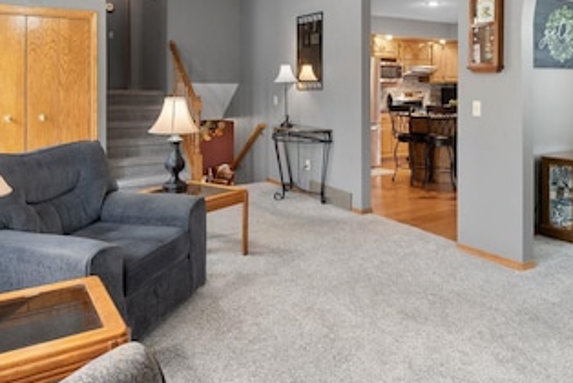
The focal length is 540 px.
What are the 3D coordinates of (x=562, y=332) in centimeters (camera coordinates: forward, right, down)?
(277, 139, 69)

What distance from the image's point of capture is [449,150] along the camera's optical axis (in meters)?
6.89

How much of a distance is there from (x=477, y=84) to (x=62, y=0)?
13.4ft

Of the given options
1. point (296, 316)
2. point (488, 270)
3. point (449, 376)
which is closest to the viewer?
point (449, 376)

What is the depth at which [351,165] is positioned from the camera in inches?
213

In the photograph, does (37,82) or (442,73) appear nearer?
(37,82)

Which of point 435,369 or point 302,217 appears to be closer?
point 435,369

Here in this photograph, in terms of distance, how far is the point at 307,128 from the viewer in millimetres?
5967

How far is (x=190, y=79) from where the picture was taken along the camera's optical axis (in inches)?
279

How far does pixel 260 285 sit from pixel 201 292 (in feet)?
1.19

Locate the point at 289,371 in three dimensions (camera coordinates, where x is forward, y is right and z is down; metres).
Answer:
(2.46, 0.02, 0.76)

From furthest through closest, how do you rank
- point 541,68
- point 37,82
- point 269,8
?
1. point 269,8
2. point 37,82
3. point 541,68

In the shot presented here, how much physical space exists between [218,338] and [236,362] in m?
0.25

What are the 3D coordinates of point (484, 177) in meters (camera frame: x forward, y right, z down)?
(3.85, 1.43, -0.11)

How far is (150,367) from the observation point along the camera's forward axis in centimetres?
141

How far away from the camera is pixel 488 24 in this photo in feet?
11.8

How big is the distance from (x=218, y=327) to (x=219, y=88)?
498cm

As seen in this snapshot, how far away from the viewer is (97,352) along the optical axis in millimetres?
1681

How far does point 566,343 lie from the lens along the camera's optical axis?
8.72 ft

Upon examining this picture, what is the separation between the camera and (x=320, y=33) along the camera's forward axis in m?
5.60

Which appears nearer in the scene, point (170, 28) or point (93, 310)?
point (93, 310)

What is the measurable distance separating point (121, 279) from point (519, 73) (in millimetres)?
2754

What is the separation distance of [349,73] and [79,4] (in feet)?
9.28
